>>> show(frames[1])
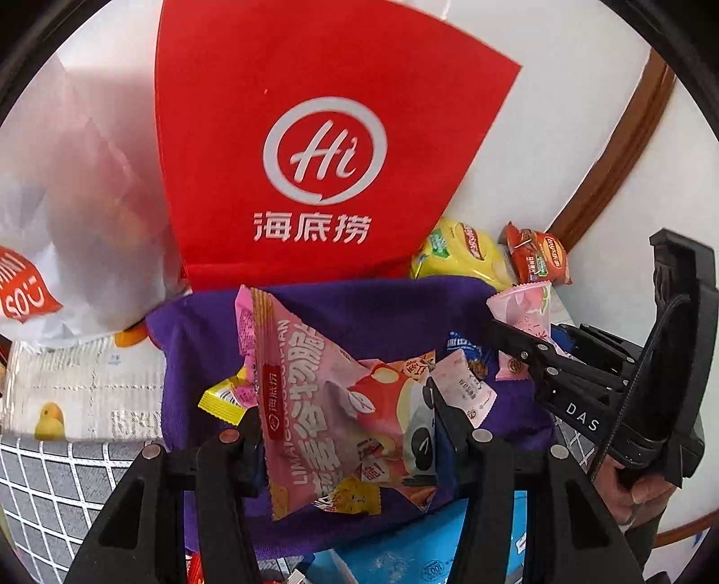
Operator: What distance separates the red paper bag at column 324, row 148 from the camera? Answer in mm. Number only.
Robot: 158
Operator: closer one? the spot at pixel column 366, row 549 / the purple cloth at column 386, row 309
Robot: spot at pixel column 366, row 549
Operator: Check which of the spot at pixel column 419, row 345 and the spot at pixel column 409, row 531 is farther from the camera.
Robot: spot at pixel column 419, row 345
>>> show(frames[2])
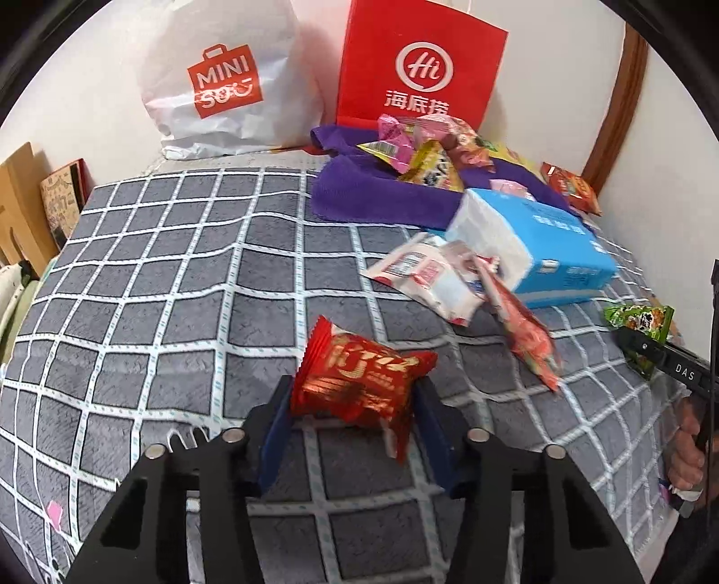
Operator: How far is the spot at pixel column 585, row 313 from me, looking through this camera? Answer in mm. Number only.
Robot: 197
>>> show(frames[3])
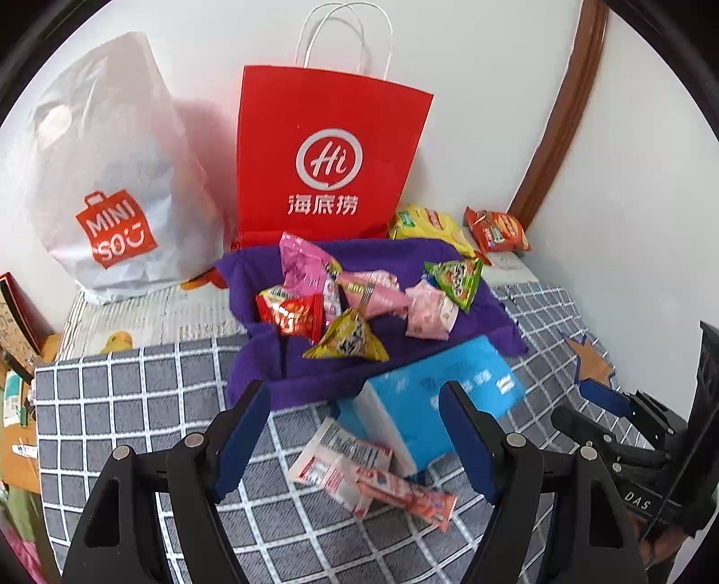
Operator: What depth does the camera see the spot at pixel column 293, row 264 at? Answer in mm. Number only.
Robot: 306
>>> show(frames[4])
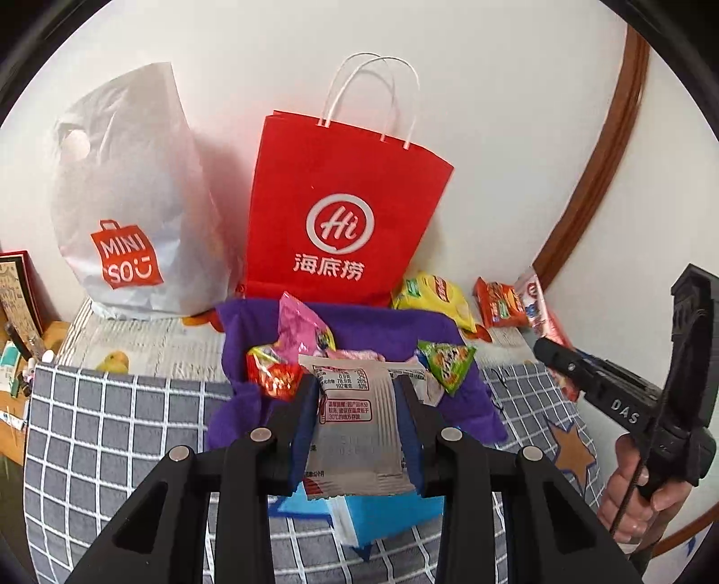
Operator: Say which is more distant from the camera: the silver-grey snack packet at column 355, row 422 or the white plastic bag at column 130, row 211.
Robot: white plastic bag
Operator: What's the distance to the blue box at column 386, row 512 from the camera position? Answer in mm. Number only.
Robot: 190
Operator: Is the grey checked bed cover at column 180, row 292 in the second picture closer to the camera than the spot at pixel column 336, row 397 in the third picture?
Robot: yes
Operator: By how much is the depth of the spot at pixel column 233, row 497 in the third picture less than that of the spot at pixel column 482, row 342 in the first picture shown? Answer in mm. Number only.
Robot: 111
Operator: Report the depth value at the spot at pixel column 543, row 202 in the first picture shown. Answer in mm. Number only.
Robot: 426
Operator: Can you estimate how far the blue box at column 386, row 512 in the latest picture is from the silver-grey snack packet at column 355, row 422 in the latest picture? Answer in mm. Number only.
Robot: 145
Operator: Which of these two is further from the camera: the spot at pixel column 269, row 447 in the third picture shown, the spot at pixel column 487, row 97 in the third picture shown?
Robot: spot at pixel column 487, row 97 in the third picture shown
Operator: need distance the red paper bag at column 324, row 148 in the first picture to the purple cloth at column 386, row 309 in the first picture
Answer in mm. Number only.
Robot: 172
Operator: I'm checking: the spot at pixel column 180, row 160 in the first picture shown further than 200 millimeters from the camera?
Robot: no
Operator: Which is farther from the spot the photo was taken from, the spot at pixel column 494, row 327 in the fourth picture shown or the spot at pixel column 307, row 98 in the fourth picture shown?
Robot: spot at pixel column 494, row 327 in the fourth picture shown
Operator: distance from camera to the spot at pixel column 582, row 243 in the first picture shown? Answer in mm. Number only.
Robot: 461
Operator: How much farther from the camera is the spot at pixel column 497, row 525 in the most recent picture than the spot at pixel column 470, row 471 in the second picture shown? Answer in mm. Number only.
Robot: 176
